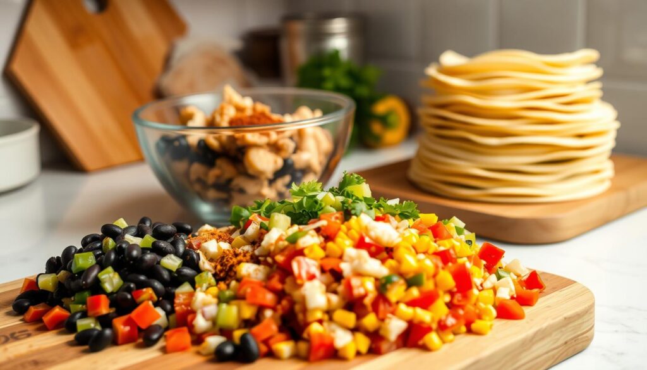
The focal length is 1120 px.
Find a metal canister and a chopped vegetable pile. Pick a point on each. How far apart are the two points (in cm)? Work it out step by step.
Metal canister: pixel (320, 38), depth ≈ 132.1 cm
Chopped vegetable pile: pixel (285, 283), depth ≈ 76.9 cm
Difference across the image ≈ 24.0 cm
Depth difference = 132.1 − 76.9 = 55.2 cm
Total distance = √(difference across the image² + depth difference²) = √(24.0² + 55.2²) = 60.2 cm
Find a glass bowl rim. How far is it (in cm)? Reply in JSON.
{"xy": [255, 128], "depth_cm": 95.5}
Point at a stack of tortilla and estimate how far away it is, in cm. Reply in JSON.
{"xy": [514, 127], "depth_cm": 97.9}
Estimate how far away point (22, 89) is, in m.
1.21
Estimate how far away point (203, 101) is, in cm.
114.7
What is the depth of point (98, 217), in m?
1.08
